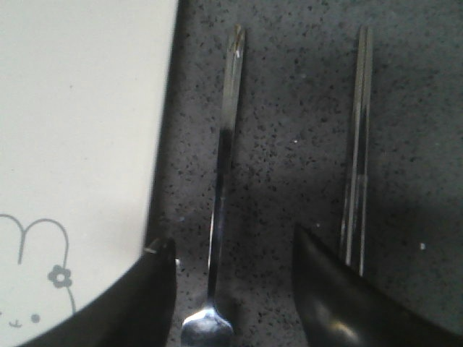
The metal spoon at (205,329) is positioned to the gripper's left.
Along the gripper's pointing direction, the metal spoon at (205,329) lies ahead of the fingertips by 4.0cm.
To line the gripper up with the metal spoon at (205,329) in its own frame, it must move 6.8cm down.
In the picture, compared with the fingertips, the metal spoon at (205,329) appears lower.
